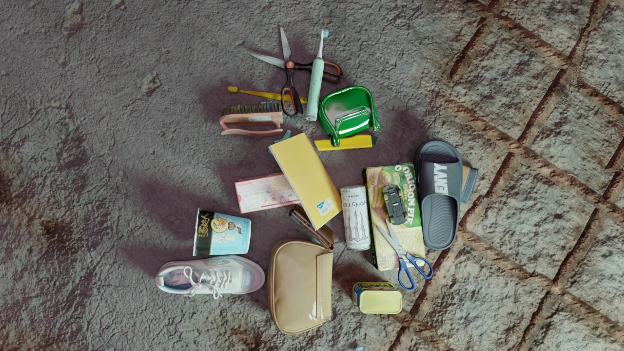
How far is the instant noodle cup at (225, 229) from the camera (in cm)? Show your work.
Edge pixels: (194, 232), (251, 232)
Actual size across the line of sight ≈ 12.6 cm
Size in pixels = 251 - 194 = 57 px
Focal length ≈ 450 px
Distance = focal length * actual size / size in pixels = 450 * 12.6 / 57 = 99.5 cm
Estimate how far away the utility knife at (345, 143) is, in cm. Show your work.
Edge pixels: (314, 145), (376, 140)
Actual size across the line of sight ≈ 14.9 cm
Size in pixels = sqrt((376 - 314)^2 + (145 - 140)^2) = 62 px
Distance = focal length * actual size / size in pixels = 450 * 14.9 / 62 = 108.1 cm
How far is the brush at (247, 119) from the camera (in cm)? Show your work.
Edge pixels: (219, 122), (282, 117)
Actual size across the line of sight ≈ 14.6 cm
Size in pixels = sqrt((282 - 219)^2 + (122 - 117)^2) = 63 px
Distance = focal length * actual size / size in pixels = 450 * 14.6 / 63 = 104.3 cm
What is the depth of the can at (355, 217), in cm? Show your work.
Edge pixels: (352, 185), (359, 250)
Actual size across the line of sight ≈ 15.1 cm
Size in pixels = sqrt((359 - 352)^2 + (250 - 185)^2) = 65 px
Distance = focal length * actual size / size in pixels = 450 * 15.1 / 65 = 104.5 cm
